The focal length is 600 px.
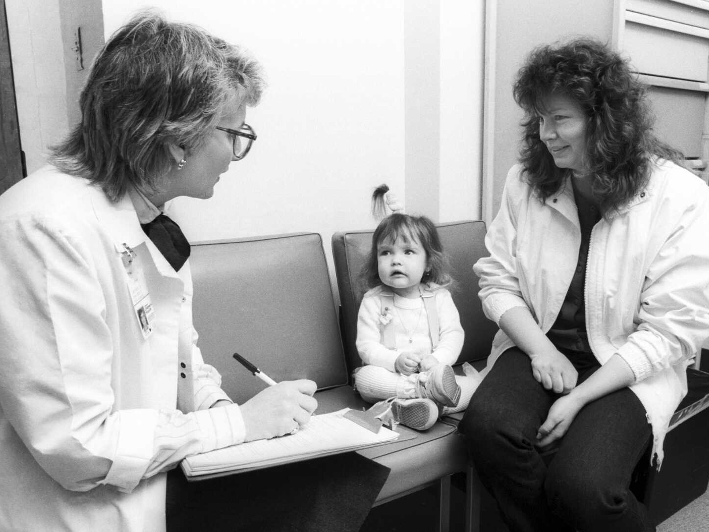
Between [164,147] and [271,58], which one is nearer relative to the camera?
[164,147]

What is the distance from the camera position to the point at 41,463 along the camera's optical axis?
34.9 inches

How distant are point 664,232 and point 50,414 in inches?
58.3

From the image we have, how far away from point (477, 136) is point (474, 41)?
409 millimetres

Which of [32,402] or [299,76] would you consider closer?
[32,402]

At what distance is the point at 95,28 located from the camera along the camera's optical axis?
1.76 m

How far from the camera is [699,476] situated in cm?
201

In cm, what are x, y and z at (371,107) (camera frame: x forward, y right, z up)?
(240, 7, 64)

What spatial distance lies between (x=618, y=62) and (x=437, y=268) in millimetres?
816

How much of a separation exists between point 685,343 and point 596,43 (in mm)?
833

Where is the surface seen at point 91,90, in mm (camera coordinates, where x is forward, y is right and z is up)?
(1036, -458, 306)

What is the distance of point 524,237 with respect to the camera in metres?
1.79

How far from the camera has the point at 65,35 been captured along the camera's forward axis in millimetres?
1895

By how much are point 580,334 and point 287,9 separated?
4.81ft

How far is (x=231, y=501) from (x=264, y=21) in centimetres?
160

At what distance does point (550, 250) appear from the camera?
1726mm

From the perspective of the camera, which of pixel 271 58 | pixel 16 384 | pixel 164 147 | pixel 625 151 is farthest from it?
pixel 271 58

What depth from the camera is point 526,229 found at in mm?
1794

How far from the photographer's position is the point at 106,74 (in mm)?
1023

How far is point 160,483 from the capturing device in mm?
999

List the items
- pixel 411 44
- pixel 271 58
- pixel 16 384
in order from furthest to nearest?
1. pixel 411 44
2. pixel 271 58
3. pixel 16 384

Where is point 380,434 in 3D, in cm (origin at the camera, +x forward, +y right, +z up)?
(116, 5, -33)
